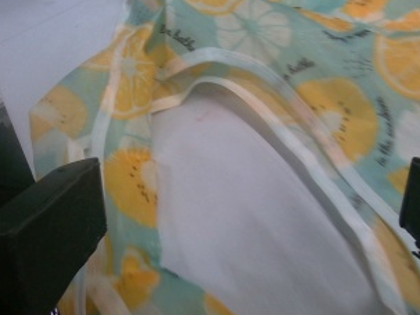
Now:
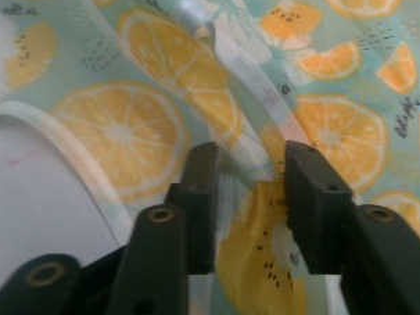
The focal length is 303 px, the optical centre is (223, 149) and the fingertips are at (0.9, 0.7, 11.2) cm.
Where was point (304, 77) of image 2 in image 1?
[389, 32]
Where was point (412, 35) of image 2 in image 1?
out of view
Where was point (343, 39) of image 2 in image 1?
[410, 8]
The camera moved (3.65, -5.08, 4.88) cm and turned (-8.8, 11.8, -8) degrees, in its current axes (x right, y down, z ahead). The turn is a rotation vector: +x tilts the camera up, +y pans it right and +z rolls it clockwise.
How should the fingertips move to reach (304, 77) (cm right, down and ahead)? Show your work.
In image 1: (389, 32)
Lens distortion: small
Without the rotation = (389, 32) rotated by (8.8, -11.8, 8) degrees = (340, 9)
Disparity in y = 9 − 77 = -68 px
Pixels from centre = 9 − 149 = -140 px
Depth = (focal length × move down − pixels from centre × move ahead) ÷ disparity = (303 × (-5.08) − (-140) × 4.88) ÷ (-68) = (-1539.24 − (-683.2)) ÷ (-68) = -856.04 ÷ (-68) = 12.6 cm
Right of the camera = (x − centre x) × depth ÷ focal length = (304 − 223) × 12.6 ÷ 303 = 3.4 cm
Down from the camera = (y − centre y) × depth ÷ focal length = (77 − 149) × 12.6 ÷ 303 = -3.0 cm
Offset = (right, down, depth) − fingertips = (3.4, -3.0, 12.6) − (0.9, 0.7, 11.2) = (2.5, -3.7, 1.4) cm
Between the fingers? no
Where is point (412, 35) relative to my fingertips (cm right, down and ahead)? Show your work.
In image 1: out of view, so can't triangulate
Estimated depth ≈ 15.7 cm
Right of the camera = (x − centre x) × depth ÷ focal length = (412 − 223) × 15.7 ÷ 303 = 9.8 cm
Down from the camera = (y − centre y) × depth ÷ focal length = (35 − 149) × 15.7 ÷ 303 = -5.9 cm
Offset = (right, down, depth) − fingertips = (9.8, -5.9, 15.7) − (0.9, 0.7, 11.2) = (8.9, -6.6, 4.5) cm
Between the fingers? no
